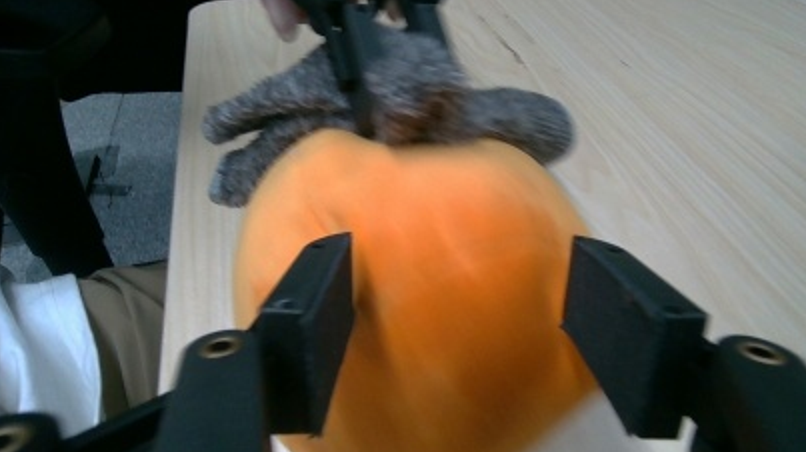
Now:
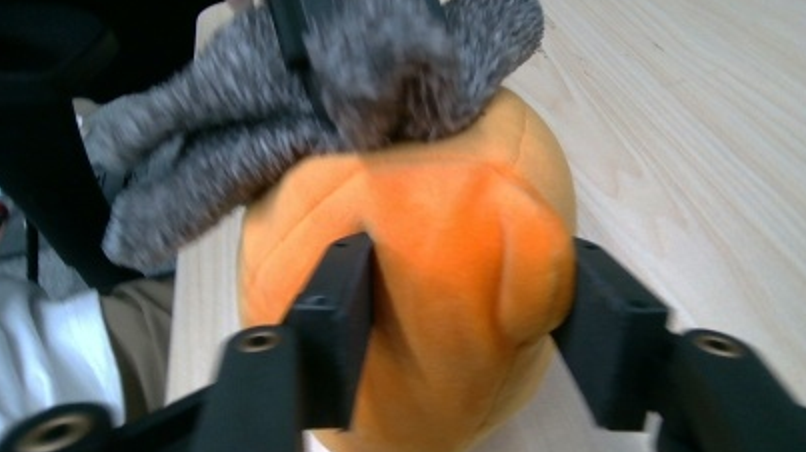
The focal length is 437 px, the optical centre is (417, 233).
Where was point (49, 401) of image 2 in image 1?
[23, 376]
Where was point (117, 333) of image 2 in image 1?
[95, 313]
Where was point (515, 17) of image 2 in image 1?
moved
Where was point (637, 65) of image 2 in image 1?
[606, 78]
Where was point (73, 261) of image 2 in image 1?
[42, 248]
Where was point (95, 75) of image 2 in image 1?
[87, 57]
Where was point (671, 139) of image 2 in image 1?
[636, 143]
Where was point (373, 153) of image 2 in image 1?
moved
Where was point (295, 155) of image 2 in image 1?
moved
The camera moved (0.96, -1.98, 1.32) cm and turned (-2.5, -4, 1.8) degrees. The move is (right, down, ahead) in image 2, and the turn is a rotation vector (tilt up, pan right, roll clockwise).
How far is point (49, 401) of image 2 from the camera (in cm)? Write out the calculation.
Match in image 1: (23, 376)
Lens distortion: small
Without the rotation = (23, 376) rotated by (2.5, 4, -1.8) degrees = (84, 359)
Parallax in y = 359 - 401 = -42 px
Pixels from centre = 359 - 233 = 126 px
Depth = (focal length * move down - pixels from centre * move ahead) / parallax = (437 * (-1.98) - 126 * 1.32) / (-42) = (-865.26 - 166.32) / (-42) = -1031.58 / (-42) = 24.6 cm
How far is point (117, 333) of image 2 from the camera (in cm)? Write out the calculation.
Match in image 1: (95, 313)
Lens distortion: small
Without the rotation = (95, 313) rotated by (2.5, 4, -1.8) degrees = (144, 299)
Parallax in y = 299 - 333 = -34 px
Pixels from centre = 299 - 233 = 66 px
Depth = (focal length * move down - pixels from centre * move ahead) / parallax = (437 * (-1.98) - 66 * 1.32) / (-34) = (-865.26 - 87.12) / (-34) = -952.38 / (-34) = 28.0 cm
